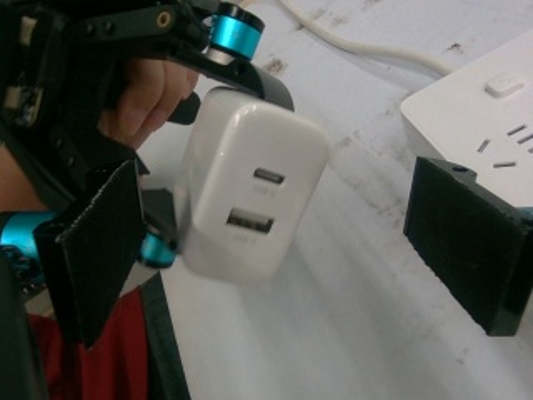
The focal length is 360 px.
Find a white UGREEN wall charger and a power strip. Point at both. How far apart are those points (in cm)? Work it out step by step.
White UGREEN wall charger: pixel (257, 152), depth ≈ 10.7 cm
Power strip: pixel (505, 119), depth ≈ 16.2 cm
Difference in the image plane ≈ 11.6 cm
Depth difference = 16.2 − 10.7 = 5.5 cm
Total distance = √(difference in the image plane² + depth difference²) = √(11.6² + 5.5²) = 12.8 cm
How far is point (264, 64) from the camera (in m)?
0.363
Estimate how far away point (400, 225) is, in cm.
19.0
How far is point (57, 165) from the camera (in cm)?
15.0
